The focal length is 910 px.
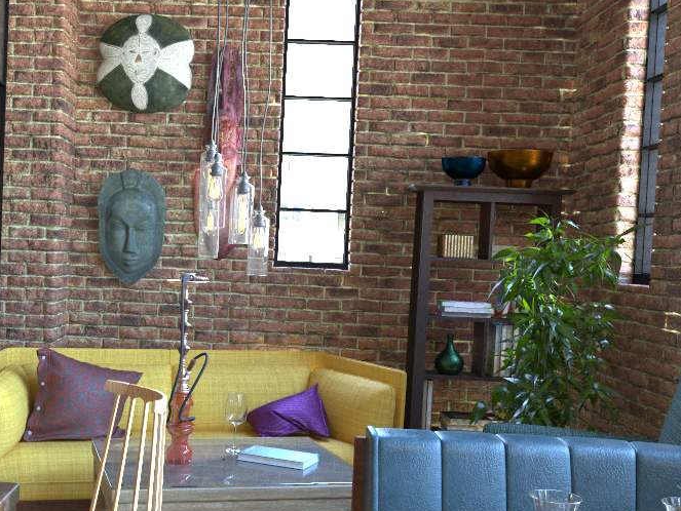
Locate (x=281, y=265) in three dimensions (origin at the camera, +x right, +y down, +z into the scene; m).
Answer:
(-0.33, 0.05, 5.04)

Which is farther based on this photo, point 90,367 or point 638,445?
point 90,367

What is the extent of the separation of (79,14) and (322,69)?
4.47 ft

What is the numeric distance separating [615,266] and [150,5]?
2.76 meters

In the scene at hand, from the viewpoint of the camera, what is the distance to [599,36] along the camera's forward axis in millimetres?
4742

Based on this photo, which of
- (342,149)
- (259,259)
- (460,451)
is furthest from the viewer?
(342,149)

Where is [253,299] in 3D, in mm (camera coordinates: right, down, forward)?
(-479, 239, 4936)

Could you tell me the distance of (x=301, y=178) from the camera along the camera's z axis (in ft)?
16.7

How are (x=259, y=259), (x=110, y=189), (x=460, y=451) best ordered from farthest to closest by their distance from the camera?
1. (x=110, y=189)
2. (x=259, y=259)
3. (x=460, y=451)

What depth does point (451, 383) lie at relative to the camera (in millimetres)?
5045

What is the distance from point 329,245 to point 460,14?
1422 millimetres

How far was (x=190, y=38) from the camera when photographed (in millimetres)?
4809

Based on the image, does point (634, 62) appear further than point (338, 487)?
Yes

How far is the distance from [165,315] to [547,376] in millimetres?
2115

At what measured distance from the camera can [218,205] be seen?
128 inches

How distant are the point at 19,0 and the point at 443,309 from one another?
268 cm

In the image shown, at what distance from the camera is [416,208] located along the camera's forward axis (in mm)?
4904

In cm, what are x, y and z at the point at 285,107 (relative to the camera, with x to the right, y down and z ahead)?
(-32, -83, 508)

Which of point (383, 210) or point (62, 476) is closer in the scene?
point (62, 476)

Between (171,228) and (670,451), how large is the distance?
10.0ft

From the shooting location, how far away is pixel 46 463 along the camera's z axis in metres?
3.73

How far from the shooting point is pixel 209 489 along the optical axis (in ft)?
9.80

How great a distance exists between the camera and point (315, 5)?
509 cm
